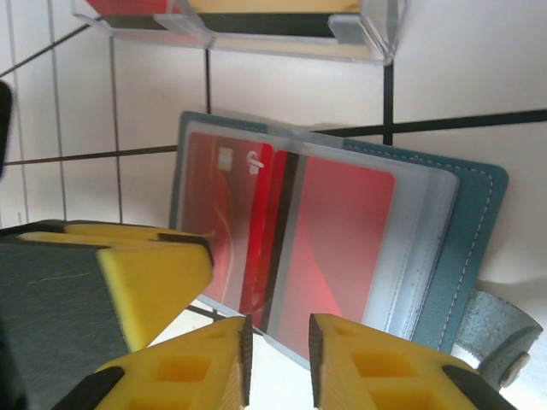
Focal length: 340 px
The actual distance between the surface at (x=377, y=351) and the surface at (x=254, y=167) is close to 102 mm.
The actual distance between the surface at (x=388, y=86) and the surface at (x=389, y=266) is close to 68 mm.
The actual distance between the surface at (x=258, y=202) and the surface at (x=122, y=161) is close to 141 mm.
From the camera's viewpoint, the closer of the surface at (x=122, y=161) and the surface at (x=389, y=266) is the surface at (x=389, y=266).
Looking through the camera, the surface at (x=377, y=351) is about 70 mm away.
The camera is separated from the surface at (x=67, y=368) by 101 mm.
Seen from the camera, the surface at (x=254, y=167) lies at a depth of 155 mm.
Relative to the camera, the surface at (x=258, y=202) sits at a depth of 155 mm.
